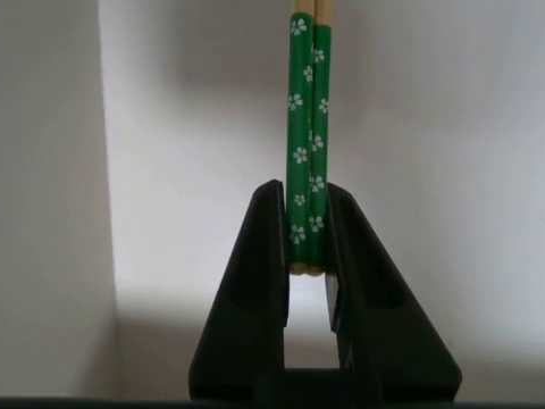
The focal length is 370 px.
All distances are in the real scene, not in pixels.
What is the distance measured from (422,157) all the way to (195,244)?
0.124 meters

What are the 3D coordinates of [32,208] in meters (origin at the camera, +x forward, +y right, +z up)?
(0.143, -0.093, -0.002)

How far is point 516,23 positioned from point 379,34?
5.3 centimetres

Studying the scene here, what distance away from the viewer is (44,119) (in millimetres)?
142

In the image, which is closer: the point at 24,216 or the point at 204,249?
the point at 24,216

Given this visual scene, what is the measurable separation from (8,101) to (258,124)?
0.096 metres

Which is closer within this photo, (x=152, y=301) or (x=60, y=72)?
(x=60, y=72)

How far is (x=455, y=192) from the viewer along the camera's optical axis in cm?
17.5

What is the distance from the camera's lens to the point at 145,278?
0.218 metres

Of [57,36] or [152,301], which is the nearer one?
[57,36]

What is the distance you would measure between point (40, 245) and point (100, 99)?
2.80 inches

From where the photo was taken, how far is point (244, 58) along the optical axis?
163 mm

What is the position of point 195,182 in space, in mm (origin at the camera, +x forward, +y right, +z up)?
(188, -39, 11)

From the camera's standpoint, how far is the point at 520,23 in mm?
146

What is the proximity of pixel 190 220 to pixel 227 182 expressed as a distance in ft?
0.102

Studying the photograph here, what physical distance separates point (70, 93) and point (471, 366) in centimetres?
25.6

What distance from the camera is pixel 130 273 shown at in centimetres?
21.7

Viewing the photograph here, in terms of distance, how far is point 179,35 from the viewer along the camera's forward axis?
0.530 ft

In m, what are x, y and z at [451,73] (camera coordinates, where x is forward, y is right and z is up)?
(0.156, 0.076, 0.056)

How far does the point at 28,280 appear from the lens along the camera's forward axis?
0.486ft

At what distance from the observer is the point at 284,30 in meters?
0.158
